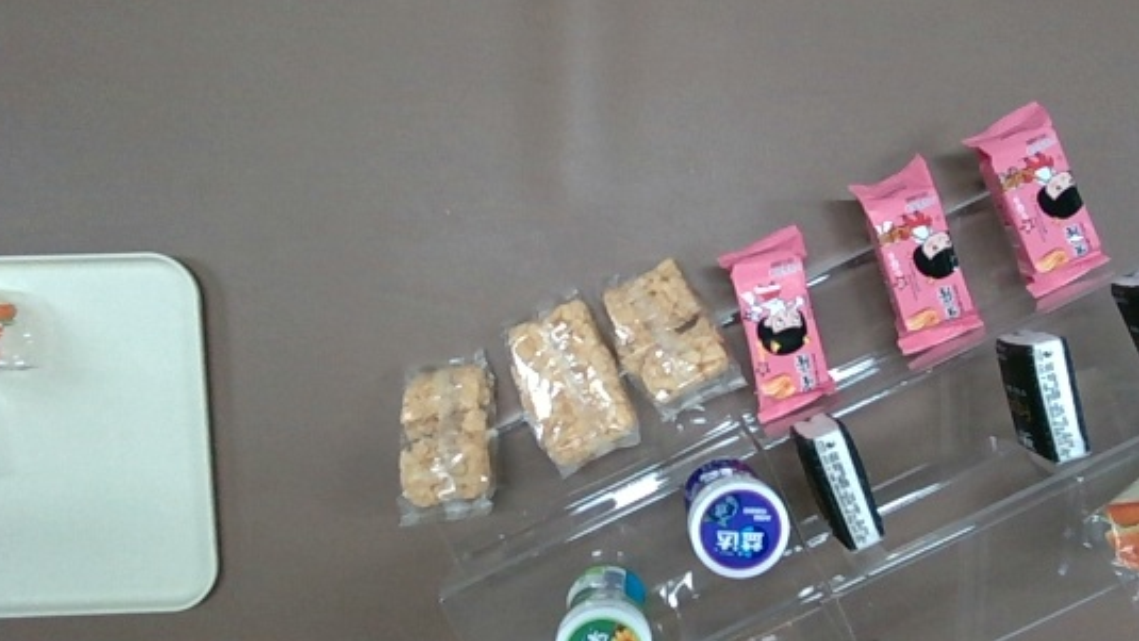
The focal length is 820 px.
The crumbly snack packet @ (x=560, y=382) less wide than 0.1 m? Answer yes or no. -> Yes.
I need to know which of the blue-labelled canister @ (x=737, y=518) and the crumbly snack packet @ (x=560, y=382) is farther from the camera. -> The crumbly snack packet is farther.
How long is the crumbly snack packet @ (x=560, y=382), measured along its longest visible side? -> I'd say 0.108 m.
